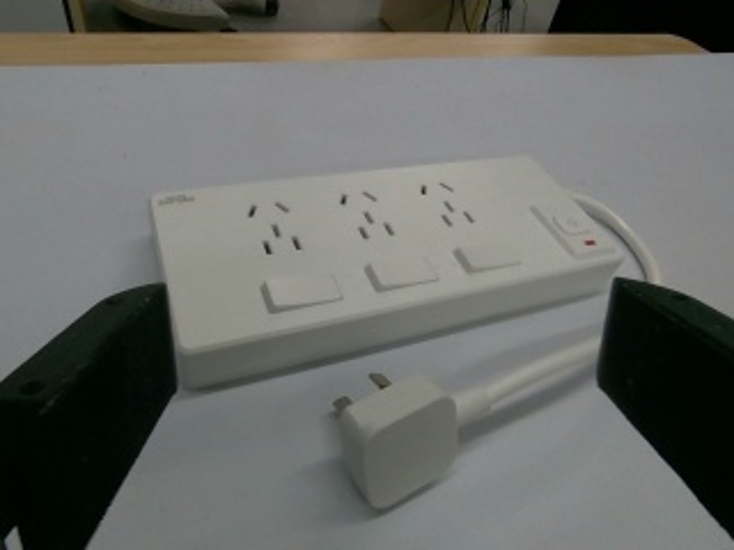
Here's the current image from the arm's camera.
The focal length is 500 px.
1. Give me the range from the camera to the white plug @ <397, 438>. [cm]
15.3 cm
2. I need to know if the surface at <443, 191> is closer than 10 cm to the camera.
No
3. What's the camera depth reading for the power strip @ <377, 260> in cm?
21.2 cm
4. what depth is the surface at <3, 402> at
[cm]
5.8 cm
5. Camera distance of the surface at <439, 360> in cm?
21.5 cm
